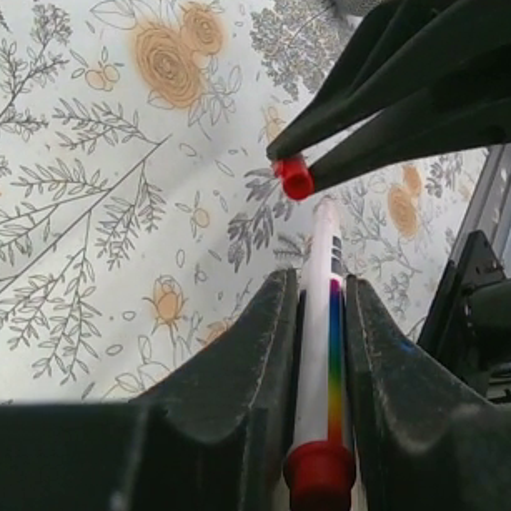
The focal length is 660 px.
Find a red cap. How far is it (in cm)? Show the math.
Location: (293, 177)
Opposite edges: (284, 159), (306, 197)
Size in the image = sqrt((306 - 284)**2 + (197 - 159)**2) = 44 px
Real size ~ 1.7 cm
Distance from the camera = focal length * real size / size in the image = 660 * 1.7 / 44 = 25.5 cm
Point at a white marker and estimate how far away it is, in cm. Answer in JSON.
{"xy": [322, 305], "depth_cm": 13.3}
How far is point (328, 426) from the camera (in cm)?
9.4
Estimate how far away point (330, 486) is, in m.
0.085
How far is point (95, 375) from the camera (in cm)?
23.8
